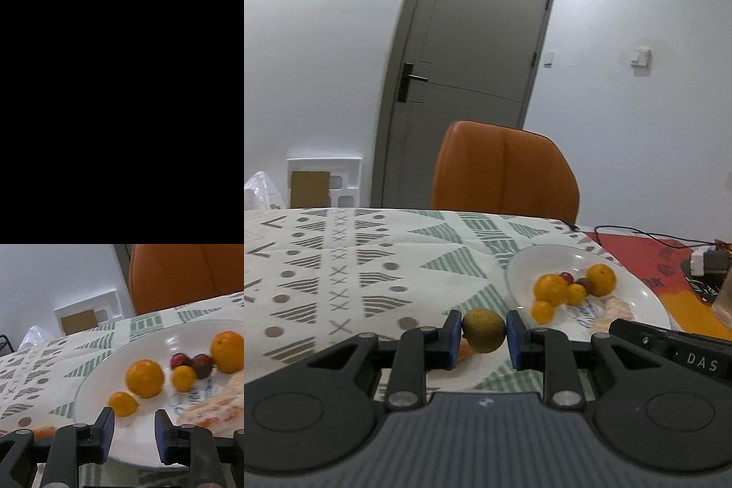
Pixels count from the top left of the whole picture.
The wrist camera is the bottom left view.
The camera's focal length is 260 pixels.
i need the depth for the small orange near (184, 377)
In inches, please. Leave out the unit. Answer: 10
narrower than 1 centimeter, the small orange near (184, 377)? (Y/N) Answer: N
